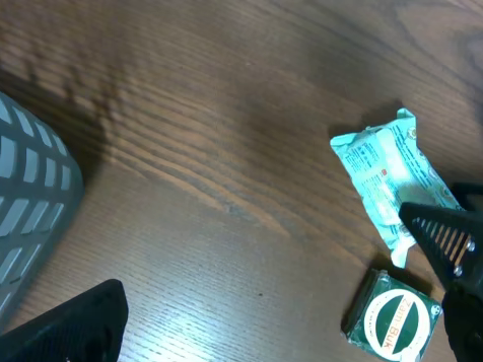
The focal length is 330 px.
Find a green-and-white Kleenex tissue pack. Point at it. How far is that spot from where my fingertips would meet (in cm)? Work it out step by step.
Where the fingertips would meet: pixel (279, 299), depth ≈ 9.5 cm
Green-and-white Kleenex tissue pack: pixel (394, 176), depth ≈ 27.8 cm
Forward = object depth − fingertip depth = 27.8 − 9.5 = 18.3 cm
Right of the fingertips ≈ 9.5 cm
Down from the fingertips ≈ -3.9 cm
Distance = √(forward² + right² + down²) = √(18.3² + 9.5² + (-3.9)²) = 21.0 cm
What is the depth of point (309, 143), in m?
0.309
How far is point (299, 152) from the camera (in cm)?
30.6
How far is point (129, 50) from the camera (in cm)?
30.4
